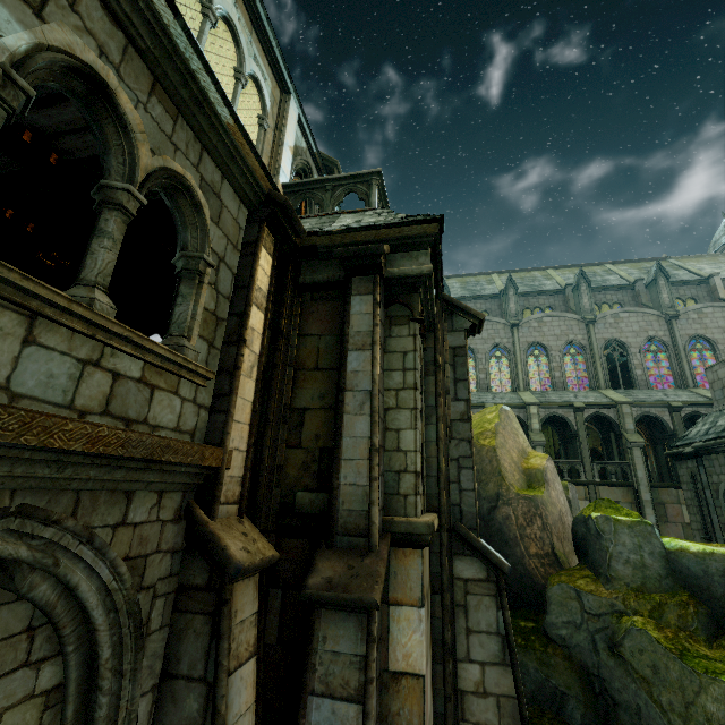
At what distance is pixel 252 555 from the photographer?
352 centimetres

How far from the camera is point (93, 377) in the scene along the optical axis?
8.66 feet

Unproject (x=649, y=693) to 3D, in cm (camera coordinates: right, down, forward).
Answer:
(385, 445, 486)

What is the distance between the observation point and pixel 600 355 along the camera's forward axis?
3003 centimetres

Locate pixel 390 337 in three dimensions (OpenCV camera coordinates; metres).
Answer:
(0.41, -0.38, 5.41)

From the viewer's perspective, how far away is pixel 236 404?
406 centimetres

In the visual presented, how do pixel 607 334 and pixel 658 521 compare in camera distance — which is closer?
pixel 658 521

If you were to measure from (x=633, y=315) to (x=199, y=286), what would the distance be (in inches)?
1435

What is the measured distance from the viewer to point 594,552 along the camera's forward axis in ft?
22.8

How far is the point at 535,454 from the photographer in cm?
1038

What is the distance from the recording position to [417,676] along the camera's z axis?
3914mm

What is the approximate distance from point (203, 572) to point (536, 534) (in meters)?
7.39

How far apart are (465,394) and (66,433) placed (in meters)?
5.66

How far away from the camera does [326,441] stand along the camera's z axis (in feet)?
16.3

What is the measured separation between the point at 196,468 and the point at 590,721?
7.09 metres

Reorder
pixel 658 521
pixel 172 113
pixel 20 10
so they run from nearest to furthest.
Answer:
pixel 20 10
pixel 172 113
pixel 658 521

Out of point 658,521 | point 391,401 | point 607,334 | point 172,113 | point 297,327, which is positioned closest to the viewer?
point 172,113

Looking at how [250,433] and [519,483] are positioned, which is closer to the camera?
[250,433]

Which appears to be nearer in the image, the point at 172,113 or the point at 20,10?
the point at 20,10

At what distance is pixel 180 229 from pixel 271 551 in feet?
12.0

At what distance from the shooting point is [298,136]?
31.0 ft

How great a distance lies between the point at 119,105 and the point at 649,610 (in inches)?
363

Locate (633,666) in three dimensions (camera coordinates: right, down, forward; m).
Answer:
(3.88, 4.35, 5.18)
